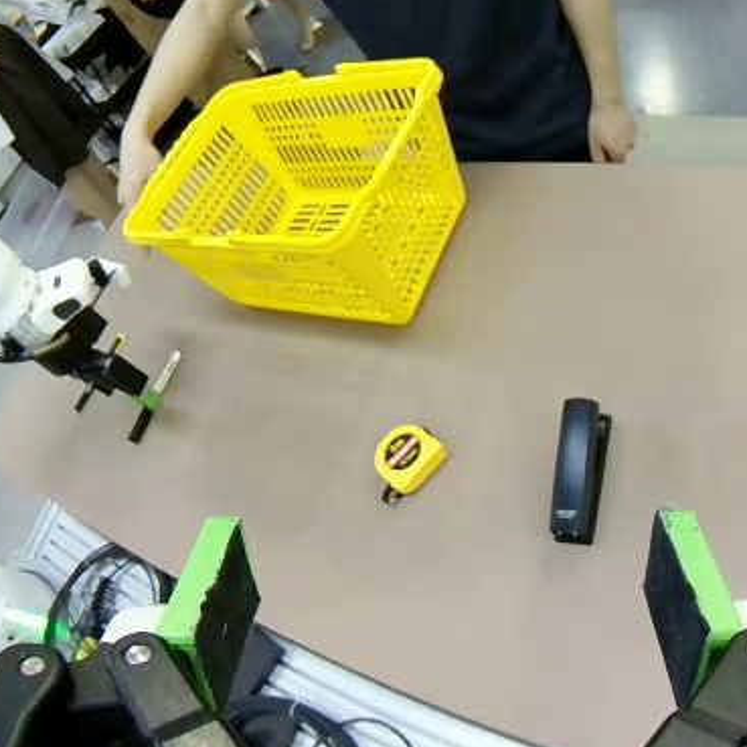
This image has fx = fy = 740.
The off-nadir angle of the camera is 42°.
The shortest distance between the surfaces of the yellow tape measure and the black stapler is 12.3 cm.
